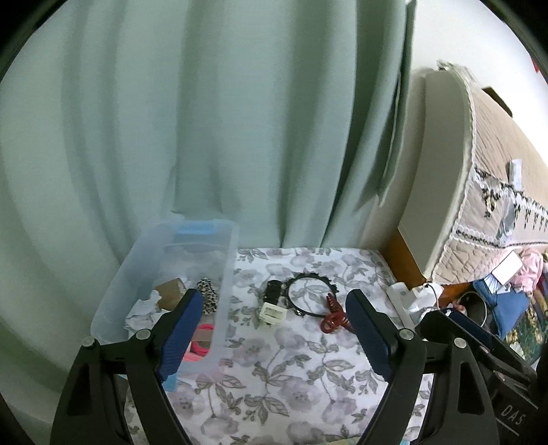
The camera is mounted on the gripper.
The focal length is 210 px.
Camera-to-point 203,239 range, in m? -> Approximately 0.45 m.
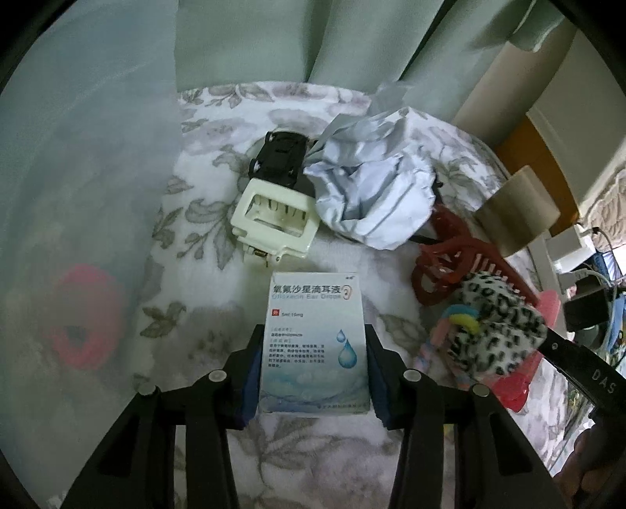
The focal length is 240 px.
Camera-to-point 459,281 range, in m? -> Approximately 0.13 m.
